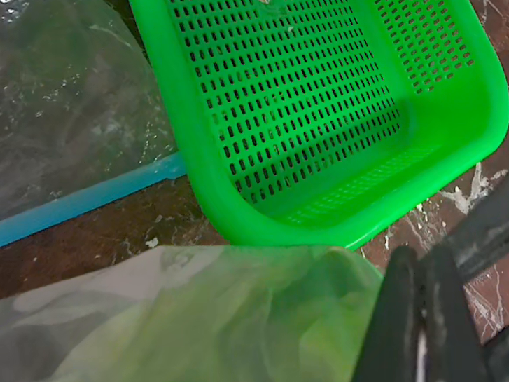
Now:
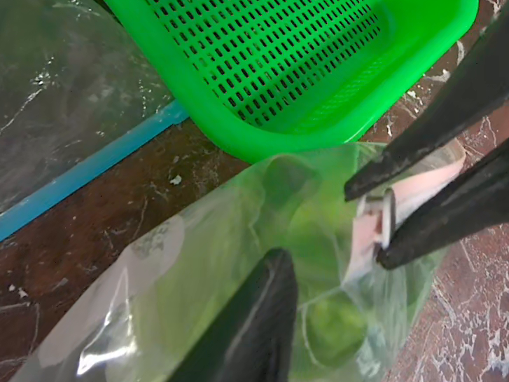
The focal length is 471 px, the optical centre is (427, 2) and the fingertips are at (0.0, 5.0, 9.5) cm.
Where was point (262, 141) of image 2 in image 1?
[252, 222]
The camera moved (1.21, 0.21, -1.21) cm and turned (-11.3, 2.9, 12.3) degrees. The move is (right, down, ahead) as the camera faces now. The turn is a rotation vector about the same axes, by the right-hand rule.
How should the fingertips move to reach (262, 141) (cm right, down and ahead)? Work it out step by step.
Same point in image 1: (252, 222)
Lens distortion: small, but non-square pixels can throw off triangulation
Depth ≈ 25.7 cm
Right of the camera ≈ -9.0 cm
Down from the camera ≈ 7.1 cm
From the fingertips = (right, down, depth) − fingertips = (-9.0, 7.1, 25.7) − (0.0, 5.0, 9.5) = (-9.0, 2.1, 16.2) cm
Is that point where the fingertips would close? no
